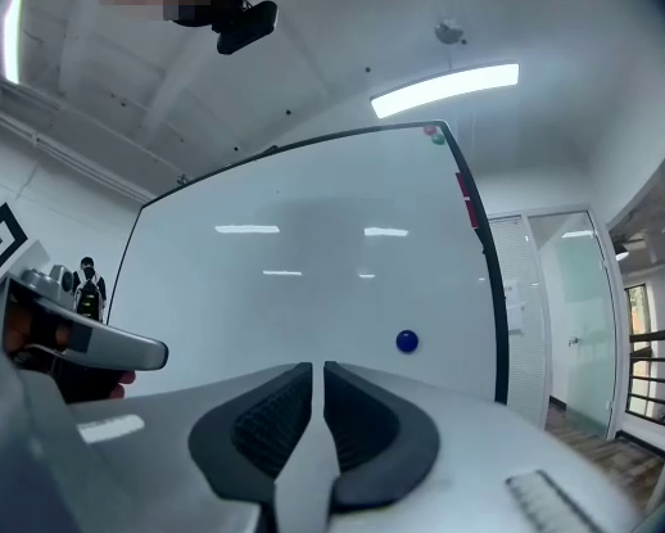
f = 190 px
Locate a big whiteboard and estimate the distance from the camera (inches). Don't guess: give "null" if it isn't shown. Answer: column 288, row 284, 12.7 in
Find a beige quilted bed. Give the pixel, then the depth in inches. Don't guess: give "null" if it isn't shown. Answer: null
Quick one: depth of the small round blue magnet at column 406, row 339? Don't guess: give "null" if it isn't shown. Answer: approximately 9.9 in
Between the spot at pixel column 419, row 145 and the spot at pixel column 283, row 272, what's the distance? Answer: approximately 14.9 in
